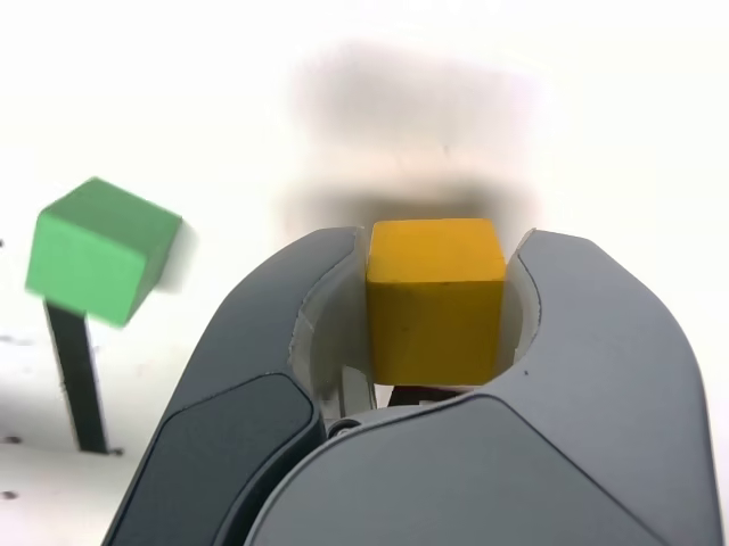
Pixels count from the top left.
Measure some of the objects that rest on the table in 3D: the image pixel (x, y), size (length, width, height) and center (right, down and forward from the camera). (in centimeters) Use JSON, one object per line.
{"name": "green cube", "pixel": [100, 248], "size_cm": [4.3, 4.0, 4.0], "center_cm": [-10.7, -1.0, 18.7]}

